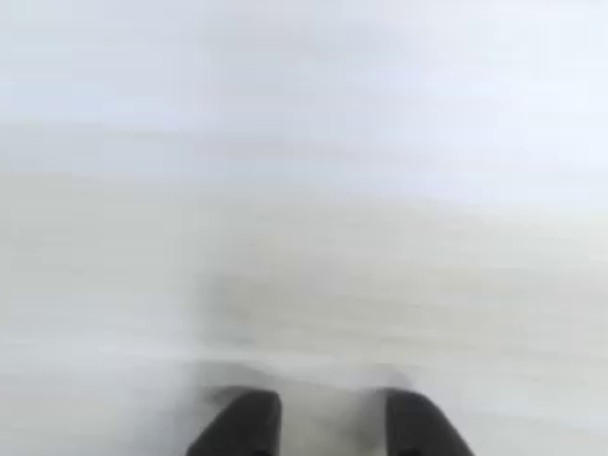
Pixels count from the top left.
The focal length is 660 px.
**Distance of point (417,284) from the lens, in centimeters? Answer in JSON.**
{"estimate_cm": 13.1}

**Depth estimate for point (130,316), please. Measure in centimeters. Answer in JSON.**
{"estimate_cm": 12.9}

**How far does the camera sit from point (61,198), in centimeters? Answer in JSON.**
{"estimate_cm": 12.7}

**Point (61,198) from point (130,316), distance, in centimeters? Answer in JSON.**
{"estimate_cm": 2.7}

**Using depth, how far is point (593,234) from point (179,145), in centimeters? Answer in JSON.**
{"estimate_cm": 8.2}

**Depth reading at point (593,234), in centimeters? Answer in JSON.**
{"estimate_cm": 13.1}

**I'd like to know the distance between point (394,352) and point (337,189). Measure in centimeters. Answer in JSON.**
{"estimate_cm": 3.4}

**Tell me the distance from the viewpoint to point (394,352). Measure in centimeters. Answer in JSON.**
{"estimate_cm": 13.2}

